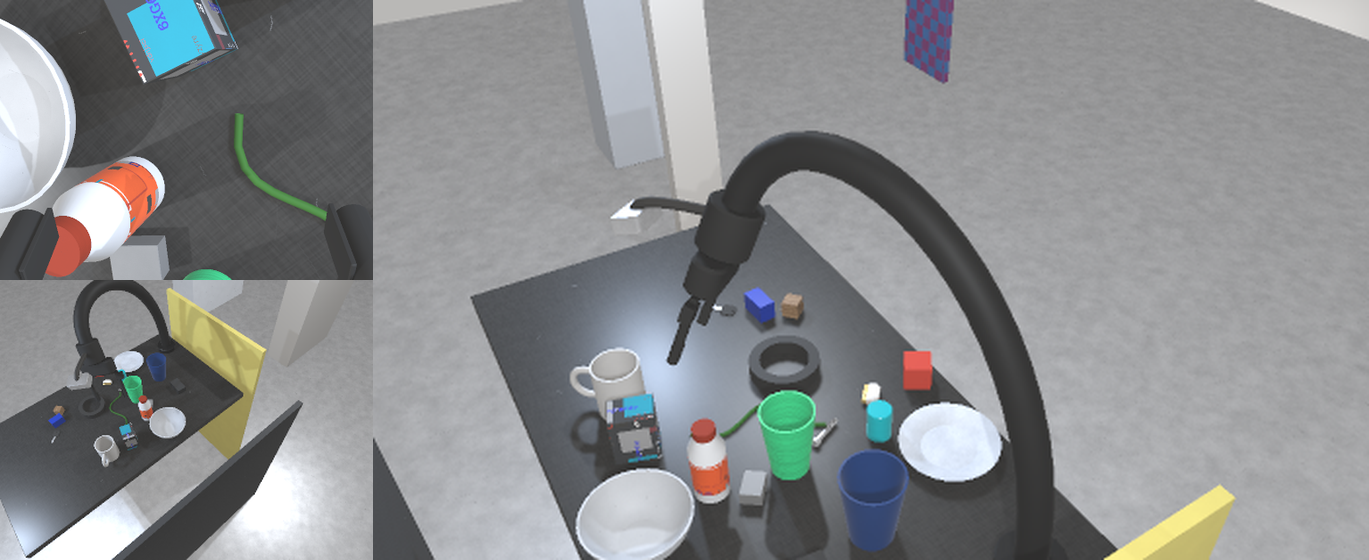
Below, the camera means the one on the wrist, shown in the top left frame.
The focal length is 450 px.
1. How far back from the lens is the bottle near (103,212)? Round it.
About 10 inches.
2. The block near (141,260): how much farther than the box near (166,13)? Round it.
About 4 inches.
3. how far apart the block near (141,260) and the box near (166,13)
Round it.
About 7 inches.
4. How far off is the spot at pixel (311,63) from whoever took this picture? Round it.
About 12 inches.
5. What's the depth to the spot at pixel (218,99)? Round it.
About 13 inches.
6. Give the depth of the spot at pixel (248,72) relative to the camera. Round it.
About 12 inches.
